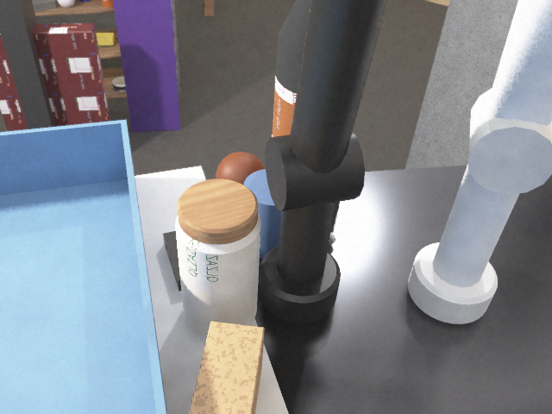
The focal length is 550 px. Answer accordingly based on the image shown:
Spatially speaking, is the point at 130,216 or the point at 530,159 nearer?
the point at 530,159

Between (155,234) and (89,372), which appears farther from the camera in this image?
(155,234)

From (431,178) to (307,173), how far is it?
30.3 cm

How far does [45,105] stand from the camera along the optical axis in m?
1.790

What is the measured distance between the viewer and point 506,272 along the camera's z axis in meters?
0.532

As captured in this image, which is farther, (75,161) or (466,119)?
(466,119)

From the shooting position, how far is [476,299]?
1.518 ft

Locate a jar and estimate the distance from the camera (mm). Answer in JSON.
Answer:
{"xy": [218, 254], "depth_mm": 385}

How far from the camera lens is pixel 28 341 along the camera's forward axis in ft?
1.457

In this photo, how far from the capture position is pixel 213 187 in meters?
0.406

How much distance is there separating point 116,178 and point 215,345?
274 mm

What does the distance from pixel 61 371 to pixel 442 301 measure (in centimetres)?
31.2

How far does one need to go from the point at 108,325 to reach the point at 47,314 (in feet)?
0.174

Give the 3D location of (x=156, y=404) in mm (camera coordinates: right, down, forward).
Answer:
(-72, 119, 334)

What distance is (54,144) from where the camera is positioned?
21.56 inches

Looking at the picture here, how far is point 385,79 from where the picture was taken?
2625 mm

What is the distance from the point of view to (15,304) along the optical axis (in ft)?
1.540

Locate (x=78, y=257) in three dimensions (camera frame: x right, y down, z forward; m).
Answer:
(-0.184, 0.047, 0.513)
